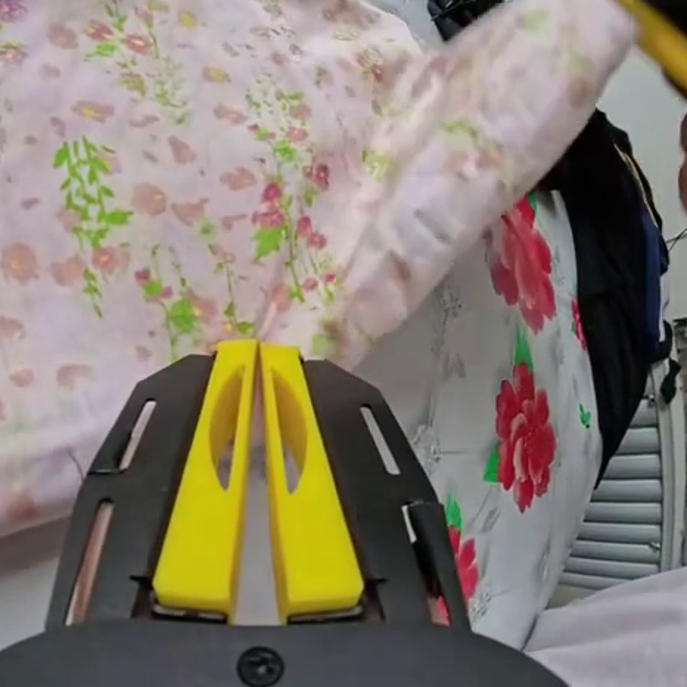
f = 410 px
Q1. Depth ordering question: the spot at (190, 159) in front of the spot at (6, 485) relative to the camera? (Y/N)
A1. N

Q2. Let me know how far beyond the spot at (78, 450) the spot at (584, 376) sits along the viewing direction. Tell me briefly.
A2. Roughly 41.6 cm farther from the camera.

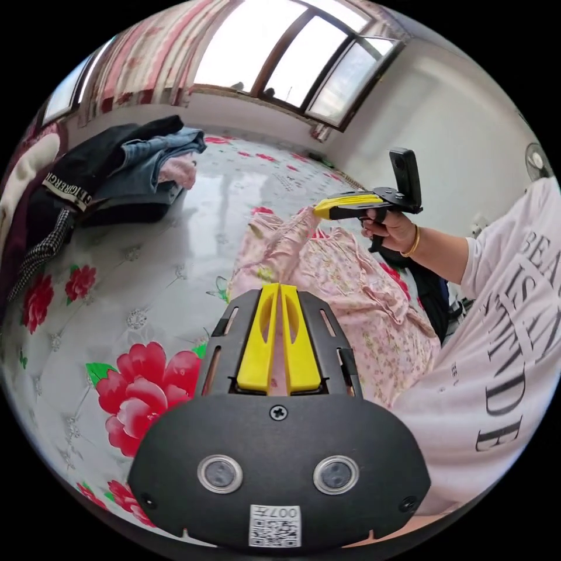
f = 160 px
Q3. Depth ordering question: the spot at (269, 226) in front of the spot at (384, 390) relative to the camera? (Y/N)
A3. N

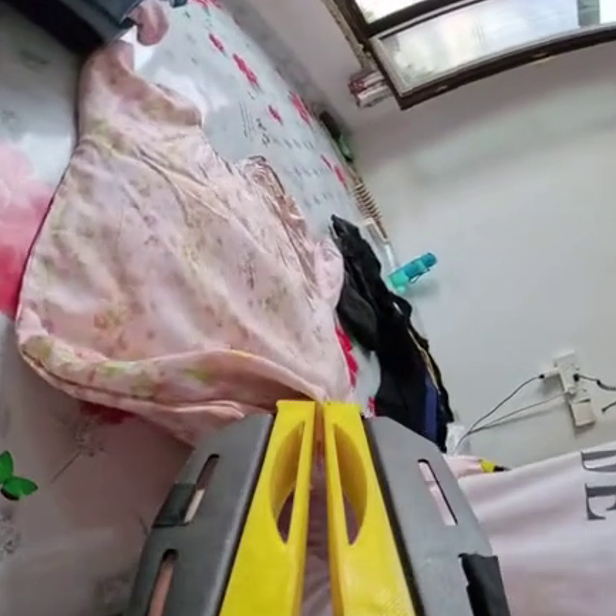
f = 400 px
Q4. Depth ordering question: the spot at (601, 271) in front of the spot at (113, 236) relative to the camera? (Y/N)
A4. N

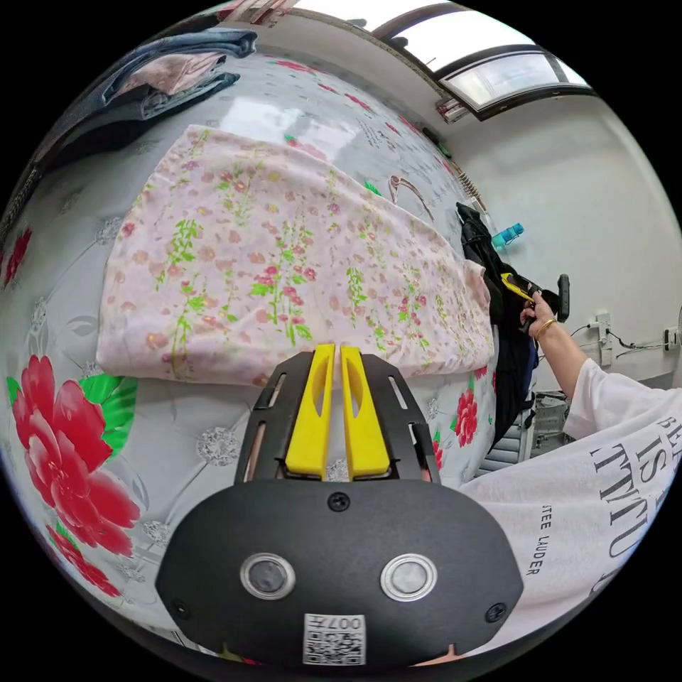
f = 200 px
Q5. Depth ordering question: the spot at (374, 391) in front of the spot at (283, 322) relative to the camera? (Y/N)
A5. Y

